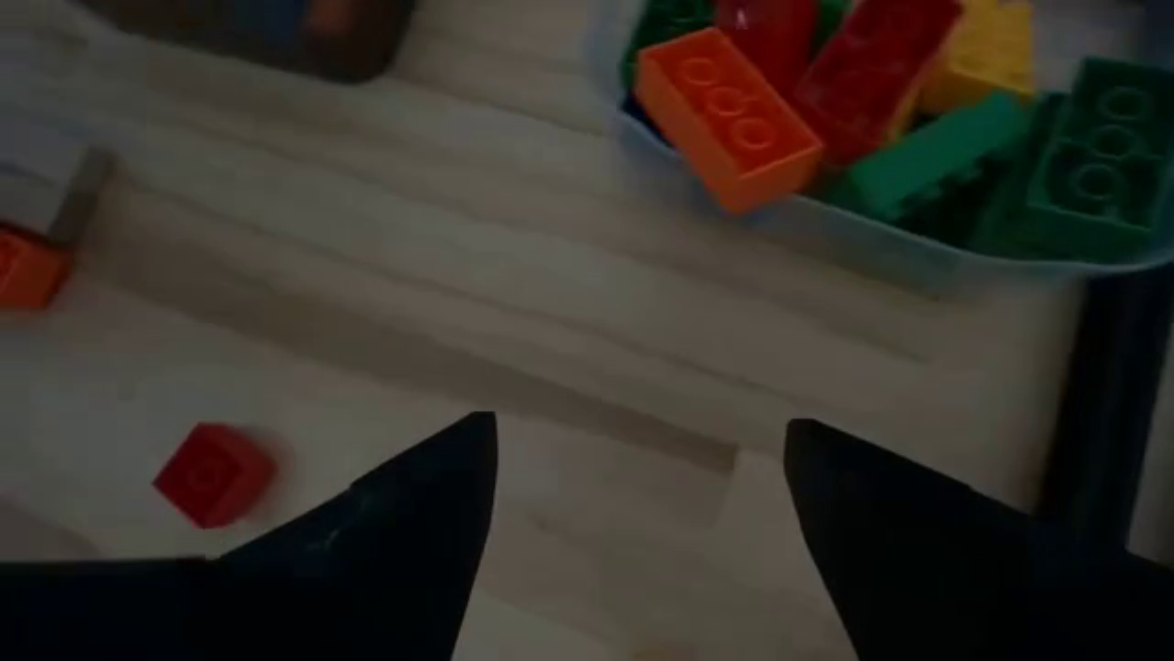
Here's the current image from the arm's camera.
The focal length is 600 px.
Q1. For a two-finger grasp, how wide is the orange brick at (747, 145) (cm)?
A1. Best guess: 3.6 cm.

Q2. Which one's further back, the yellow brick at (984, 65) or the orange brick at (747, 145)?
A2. It would be the yellow brick.

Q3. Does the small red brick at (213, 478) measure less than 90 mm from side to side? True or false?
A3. true

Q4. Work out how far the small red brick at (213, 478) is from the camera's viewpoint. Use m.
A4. I'd say 0.244 m.

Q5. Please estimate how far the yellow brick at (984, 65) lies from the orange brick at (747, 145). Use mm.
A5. It comes to 109 mm.

